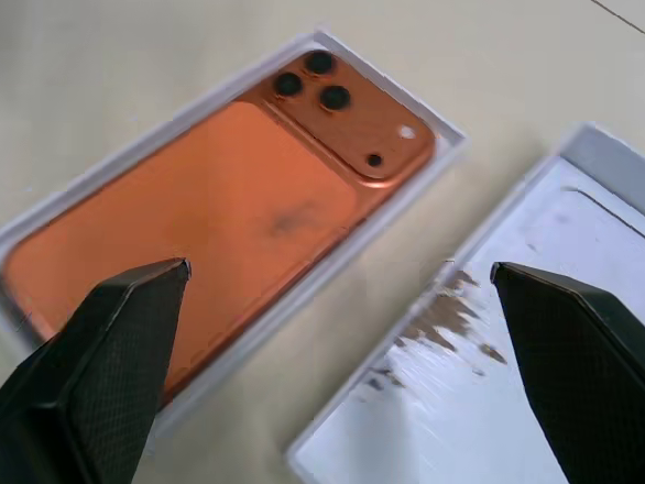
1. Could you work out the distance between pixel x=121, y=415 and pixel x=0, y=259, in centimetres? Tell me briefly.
11.9 cm or so.
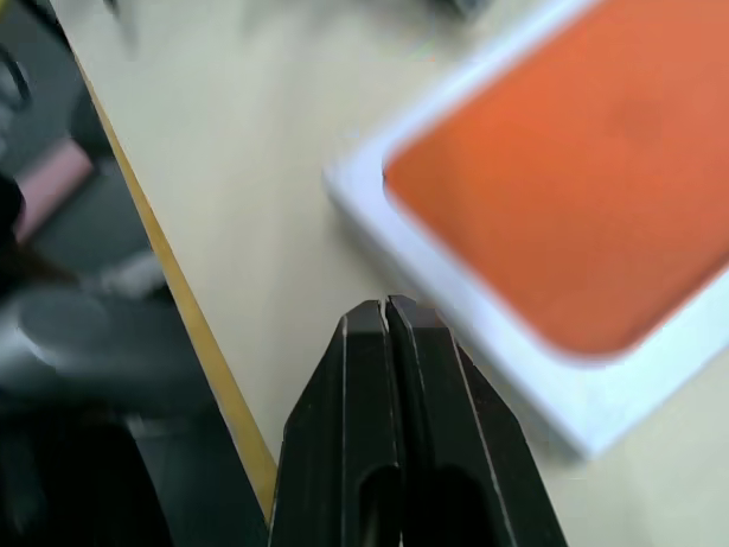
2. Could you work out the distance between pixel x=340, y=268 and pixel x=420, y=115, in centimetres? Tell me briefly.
4.6 cm or so.
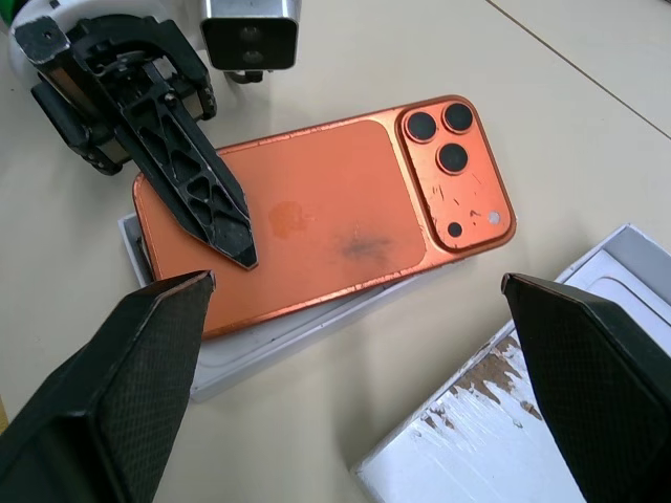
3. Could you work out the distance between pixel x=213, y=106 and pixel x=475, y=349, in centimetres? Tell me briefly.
15.9 cm or so.
